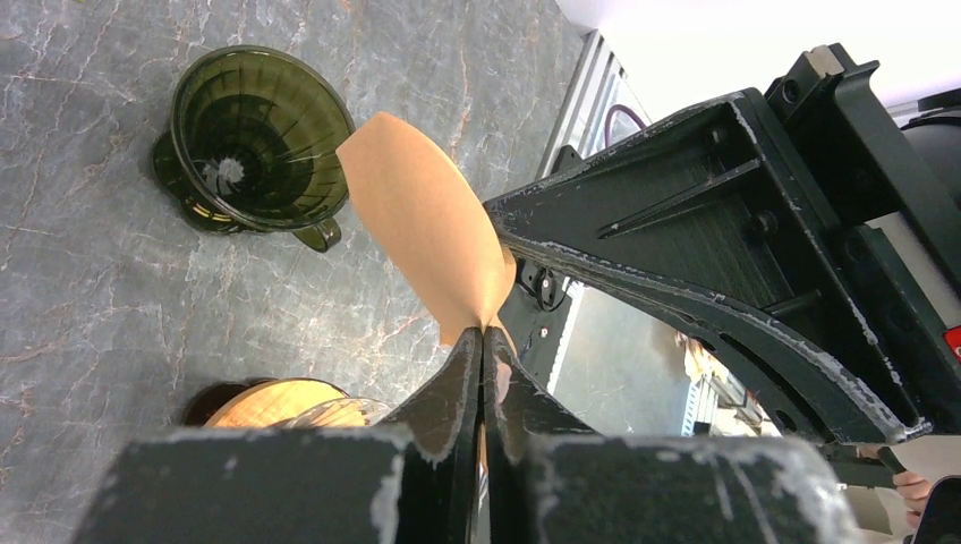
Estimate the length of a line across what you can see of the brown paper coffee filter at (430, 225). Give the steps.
Real span ≈ 3.4 cm
Edges: (387, 254), (475, 196)
Apparent span = √((475 - 387)² + (254 - 196)²) = 105 px
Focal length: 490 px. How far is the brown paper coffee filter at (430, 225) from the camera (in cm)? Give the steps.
Depth = focal length × real span / apparent span = 490 × 3.4 / 105 = 15.9 cm
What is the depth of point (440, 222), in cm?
14.7
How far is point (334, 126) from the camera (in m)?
0.315
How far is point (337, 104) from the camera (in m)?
0.307
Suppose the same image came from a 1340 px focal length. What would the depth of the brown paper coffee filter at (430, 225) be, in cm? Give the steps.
Depth = focal length × real span / apparent span = 1340 × 3.4 / 105 = 43.4 cm
